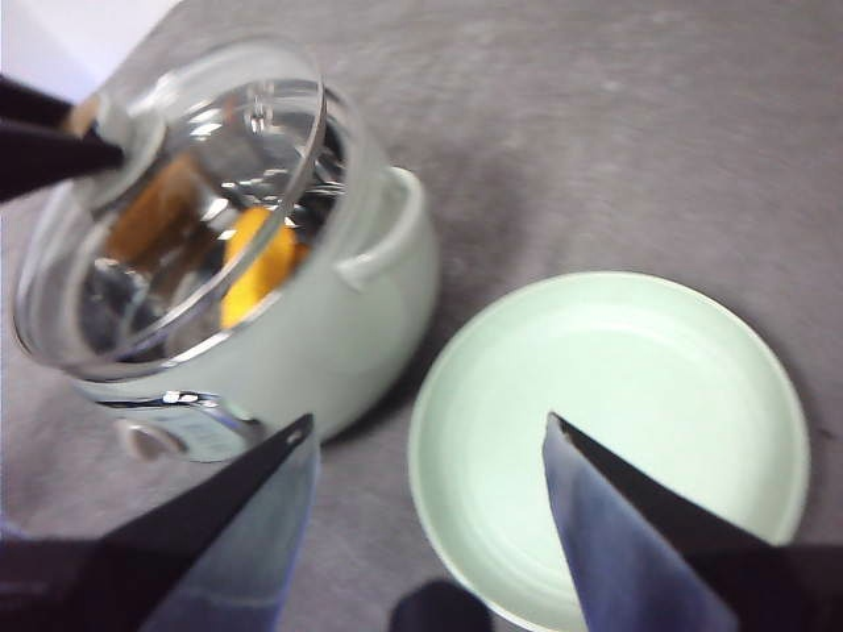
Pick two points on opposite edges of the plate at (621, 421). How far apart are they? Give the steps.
True size ≈ 19.8 cm
Edge pixels: (420, 518), (778, 360)
Size in pixels = √((778 − 420)² + (518 − 360)²) = 391 px
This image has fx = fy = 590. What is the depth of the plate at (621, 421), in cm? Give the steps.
Distance = focal length × true size / size in pixels = 590 × 19.8 / 391 = 29.9 cm
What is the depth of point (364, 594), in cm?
33.8
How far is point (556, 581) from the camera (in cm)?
29.8
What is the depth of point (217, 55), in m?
0.40
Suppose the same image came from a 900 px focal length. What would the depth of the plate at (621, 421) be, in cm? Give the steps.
Distance = focal length × true size / size in pixels = 900 × 19.8 / 391 = 45.6 cm
